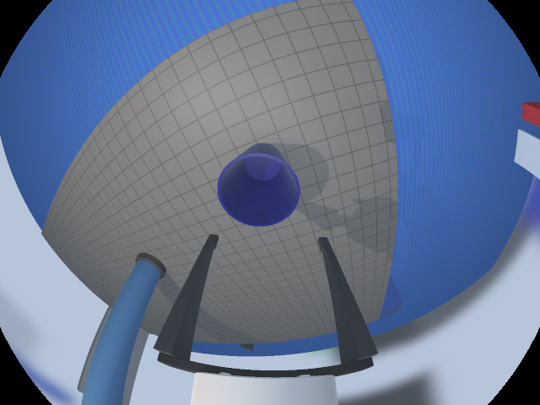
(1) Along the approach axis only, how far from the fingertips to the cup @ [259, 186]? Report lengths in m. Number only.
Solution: 0.113
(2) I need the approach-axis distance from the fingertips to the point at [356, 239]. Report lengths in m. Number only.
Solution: 0.134
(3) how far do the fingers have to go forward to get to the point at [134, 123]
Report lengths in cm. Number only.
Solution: 13.5
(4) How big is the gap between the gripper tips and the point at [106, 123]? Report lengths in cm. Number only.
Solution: 34.2
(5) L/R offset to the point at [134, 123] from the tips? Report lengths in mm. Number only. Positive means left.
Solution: +219
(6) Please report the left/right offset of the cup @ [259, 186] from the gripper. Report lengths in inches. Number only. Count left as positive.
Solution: +0.6
